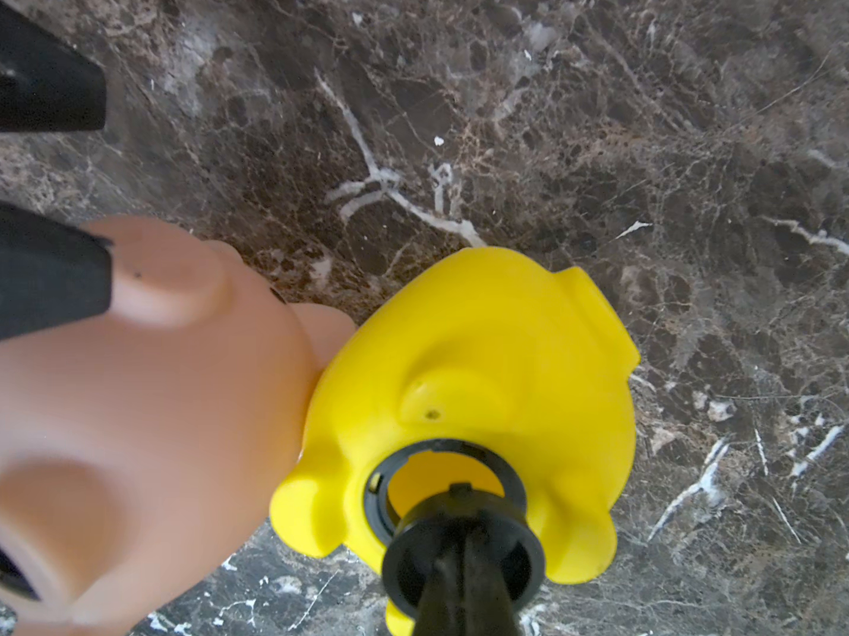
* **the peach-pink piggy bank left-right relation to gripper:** left
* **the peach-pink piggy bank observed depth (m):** 0.09
